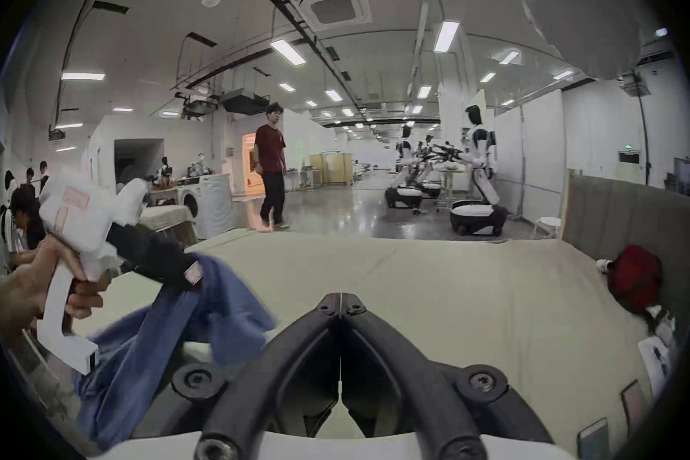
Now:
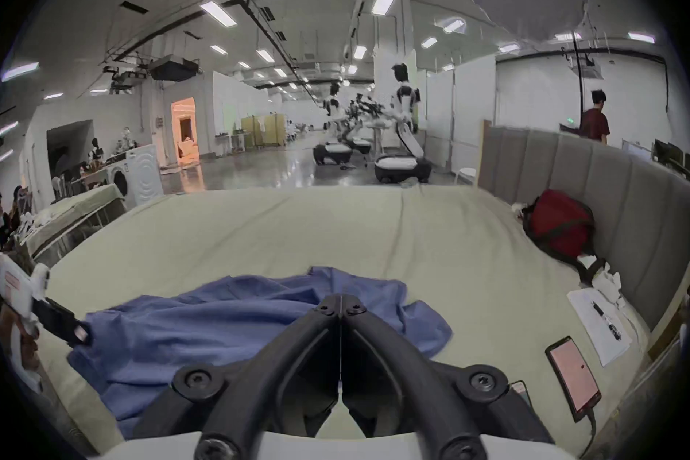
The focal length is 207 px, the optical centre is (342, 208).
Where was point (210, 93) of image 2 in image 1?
[281, 129]
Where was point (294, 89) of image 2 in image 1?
[360, 129]
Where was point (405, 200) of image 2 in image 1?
[505, 260]
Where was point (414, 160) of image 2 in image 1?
[490, 208]
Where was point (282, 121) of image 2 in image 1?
[349, 160]
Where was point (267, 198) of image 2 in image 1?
[367, 251]
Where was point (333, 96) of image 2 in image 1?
[405, 138]
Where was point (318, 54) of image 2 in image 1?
[383, 93]
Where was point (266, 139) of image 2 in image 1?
[334, 178]
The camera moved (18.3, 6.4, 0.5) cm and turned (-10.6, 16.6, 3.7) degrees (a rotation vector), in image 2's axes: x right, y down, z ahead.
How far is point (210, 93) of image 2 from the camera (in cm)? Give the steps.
In image 1: (281, 129)
Lens distortion: too large to triangulate
Depth: about 516.4 cm
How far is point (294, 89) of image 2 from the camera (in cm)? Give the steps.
In image 1: (360, 129)
Lens distortion: too large to triangulate
Depth: about 684.0 cm
